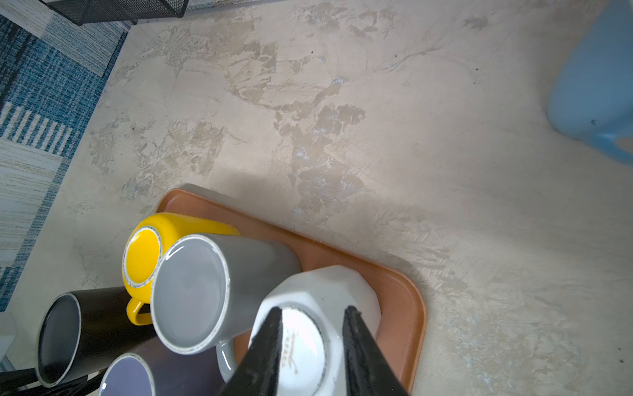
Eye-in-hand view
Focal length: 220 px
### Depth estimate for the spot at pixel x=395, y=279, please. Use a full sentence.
Judging by eye, the spot at pixel x=395, y=279 is 21.3 cm from the camera.

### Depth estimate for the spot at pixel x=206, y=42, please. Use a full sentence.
Judging by eye, the spot at pixel x=206, y=42 is 42.0 cm from the camera.

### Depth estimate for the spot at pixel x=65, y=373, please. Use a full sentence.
Judging by eye, the spot at pixel x=65, y=373 is 20.4 cm from the camera.

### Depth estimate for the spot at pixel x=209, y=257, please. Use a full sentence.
Judging by eye, the spot at pixel x=209, y=257 is 15.9 cm from the camera.

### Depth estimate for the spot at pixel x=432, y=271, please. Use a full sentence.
Judging by eye, the spot at pixel x=432, y=271 is 20.9 cm from the camera.

